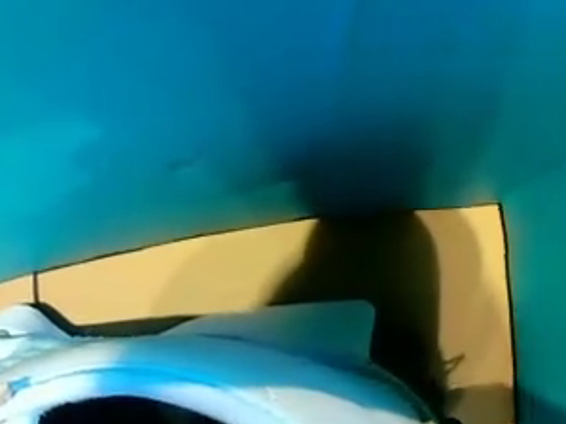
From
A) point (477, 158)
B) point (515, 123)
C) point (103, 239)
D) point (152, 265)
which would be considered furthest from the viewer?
point (152, 265)

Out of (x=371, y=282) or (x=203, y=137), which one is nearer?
(x=203, y=137)

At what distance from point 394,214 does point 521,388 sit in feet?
0.283

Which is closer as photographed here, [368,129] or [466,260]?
[368,129]

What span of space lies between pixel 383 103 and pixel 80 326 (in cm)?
15.5

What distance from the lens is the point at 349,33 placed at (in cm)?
5.0

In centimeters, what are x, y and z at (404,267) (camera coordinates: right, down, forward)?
(4.5, 2.1, 14.4)

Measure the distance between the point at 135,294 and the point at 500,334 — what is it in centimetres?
15.0

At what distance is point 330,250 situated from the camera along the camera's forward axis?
0.149 metres

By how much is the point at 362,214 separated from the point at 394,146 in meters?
0.064

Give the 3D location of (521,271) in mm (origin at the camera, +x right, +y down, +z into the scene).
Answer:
(86, 19, 125)

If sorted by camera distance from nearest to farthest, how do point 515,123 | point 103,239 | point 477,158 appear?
point 515,123
point 477,158
point 103,239

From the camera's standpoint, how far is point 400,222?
14.8 centimetres

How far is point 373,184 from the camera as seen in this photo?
0.116 meters

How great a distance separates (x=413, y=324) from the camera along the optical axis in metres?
0.139

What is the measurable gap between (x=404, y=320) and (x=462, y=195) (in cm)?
5.2

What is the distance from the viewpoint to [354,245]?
148 mm

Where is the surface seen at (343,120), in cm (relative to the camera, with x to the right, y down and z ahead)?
(1.1, -1.8, 7.5)

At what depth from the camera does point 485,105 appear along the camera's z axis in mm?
67

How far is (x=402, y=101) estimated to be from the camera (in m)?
0.068

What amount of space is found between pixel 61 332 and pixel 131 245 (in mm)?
57

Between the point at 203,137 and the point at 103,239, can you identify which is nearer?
the point at 203,137

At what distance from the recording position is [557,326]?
100 mm
